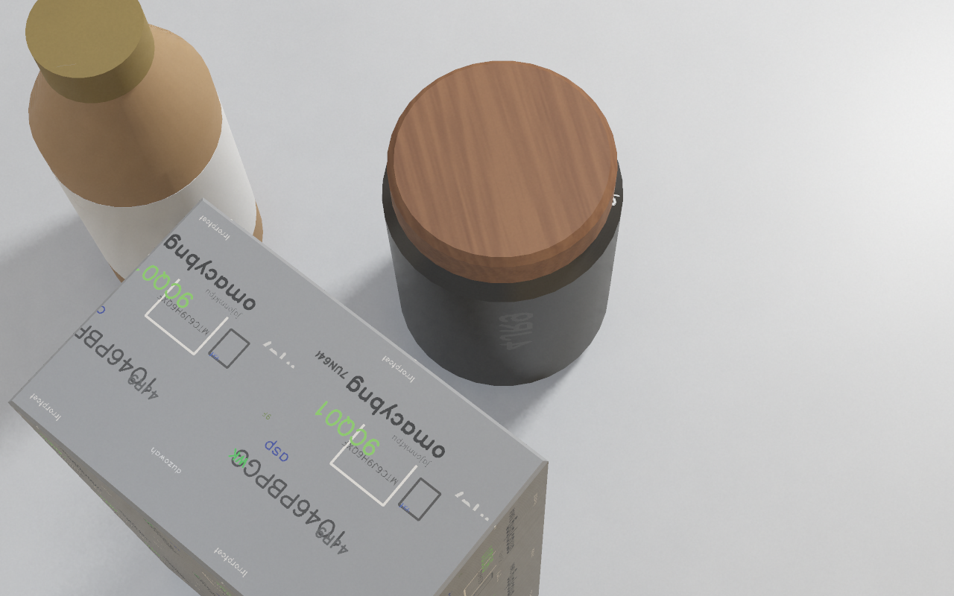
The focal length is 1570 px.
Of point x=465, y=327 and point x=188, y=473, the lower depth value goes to point x=188, y=473.
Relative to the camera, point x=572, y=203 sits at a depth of 41.3 centimetres.
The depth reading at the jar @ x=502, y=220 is 41.1 centimetres.
